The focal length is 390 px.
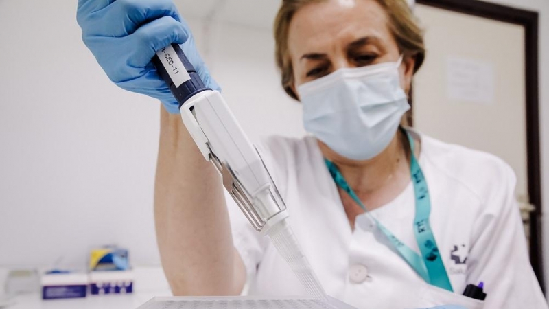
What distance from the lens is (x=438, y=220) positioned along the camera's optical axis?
724mm

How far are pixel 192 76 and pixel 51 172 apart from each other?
1.18 ft

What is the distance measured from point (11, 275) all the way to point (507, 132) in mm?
1655

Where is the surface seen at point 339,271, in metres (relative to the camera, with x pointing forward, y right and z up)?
(0.67, 0.11, -0.20)

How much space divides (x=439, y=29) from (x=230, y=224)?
1.29 metres

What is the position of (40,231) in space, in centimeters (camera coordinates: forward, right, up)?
(57, -34, -11)

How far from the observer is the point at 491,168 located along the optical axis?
31.1 inches

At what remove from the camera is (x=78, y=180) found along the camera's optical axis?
0.60 metres

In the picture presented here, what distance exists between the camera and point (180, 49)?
378mm

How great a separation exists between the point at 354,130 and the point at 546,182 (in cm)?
126

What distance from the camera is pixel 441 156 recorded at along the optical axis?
0.82m

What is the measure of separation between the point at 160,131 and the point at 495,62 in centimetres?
149

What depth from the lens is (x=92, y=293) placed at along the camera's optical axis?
0.66 metres

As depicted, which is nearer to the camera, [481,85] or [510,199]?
[510,199]

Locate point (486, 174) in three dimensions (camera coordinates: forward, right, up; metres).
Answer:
(0.78, 0.42, -0.04)

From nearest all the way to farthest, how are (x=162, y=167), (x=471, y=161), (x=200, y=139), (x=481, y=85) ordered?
(x=200, y=139)
(x=162, y=167)
(x=471, y=161)
(x=481, y=85)

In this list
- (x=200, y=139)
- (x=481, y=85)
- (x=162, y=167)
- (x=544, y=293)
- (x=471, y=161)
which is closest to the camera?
(x=200, y=139)

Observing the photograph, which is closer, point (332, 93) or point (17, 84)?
point (17, 84)

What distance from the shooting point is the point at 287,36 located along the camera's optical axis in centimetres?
84

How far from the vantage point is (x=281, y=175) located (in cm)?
75

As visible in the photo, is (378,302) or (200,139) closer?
(200,139)

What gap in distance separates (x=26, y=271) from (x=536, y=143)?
174 centimetres

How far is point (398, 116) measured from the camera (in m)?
0.78
